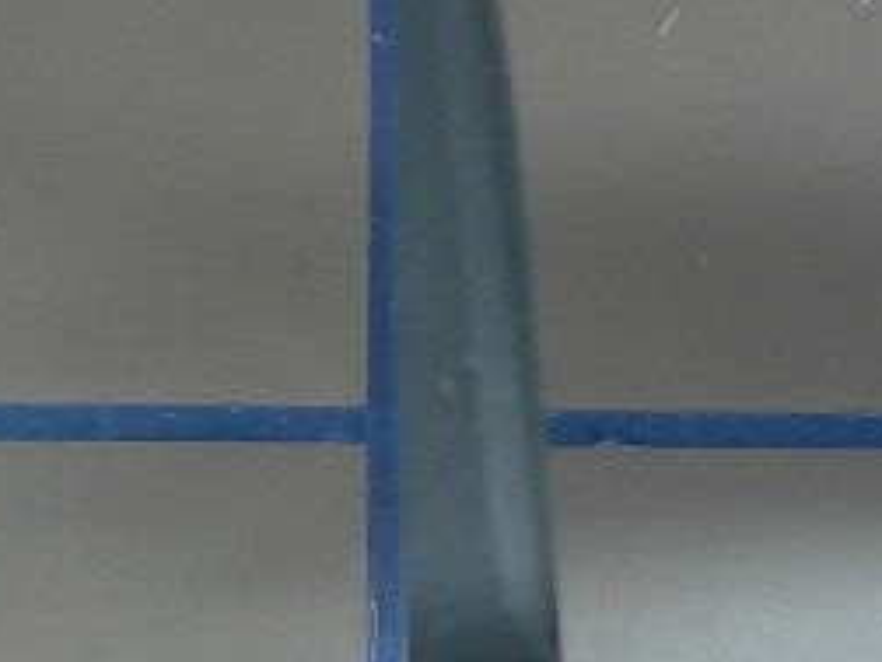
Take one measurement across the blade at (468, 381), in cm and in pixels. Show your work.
Physical size: about 1.2 cm
Opposite edges: (400, 384), (533, 379)
Size in pixels = sqrt((533 - 400)^2 + (384 - 379)^2) = 133 px
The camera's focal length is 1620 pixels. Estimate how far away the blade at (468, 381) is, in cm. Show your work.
Depth = focal length * physical size / size in pixels = 1620 * 1.2 / 133 = 14.6 cm
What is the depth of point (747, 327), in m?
0.44
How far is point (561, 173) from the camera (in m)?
0.43
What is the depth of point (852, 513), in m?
0.44
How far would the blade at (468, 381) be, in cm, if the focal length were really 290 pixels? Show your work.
Depth = focal length * physical size / size in pixels = 290 * 1.2 / 133 = 2.6 cm
